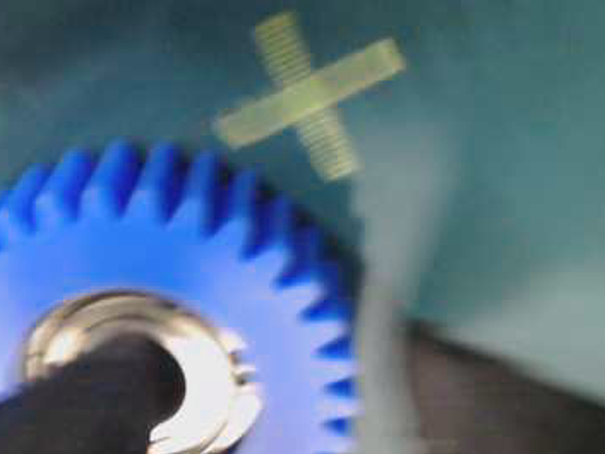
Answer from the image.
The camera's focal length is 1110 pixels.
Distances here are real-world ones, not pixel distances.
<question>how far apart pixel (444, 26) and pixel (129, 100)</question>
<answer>4.4 cm.</answer>
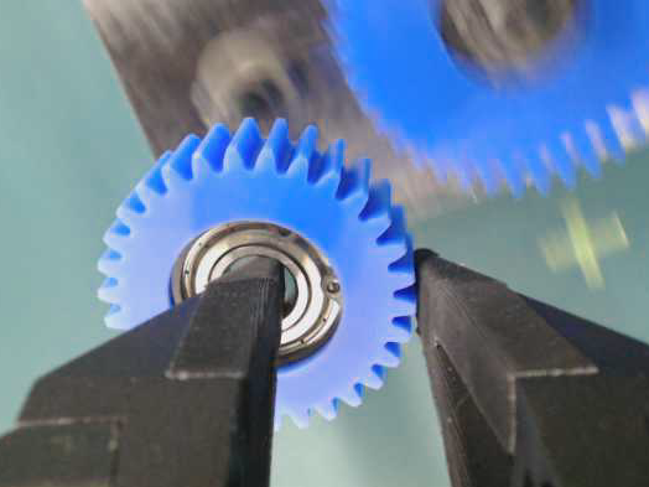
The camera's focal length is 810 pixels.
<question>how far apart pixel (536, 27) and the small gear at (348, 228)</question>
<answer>7.0 cm.</answer>
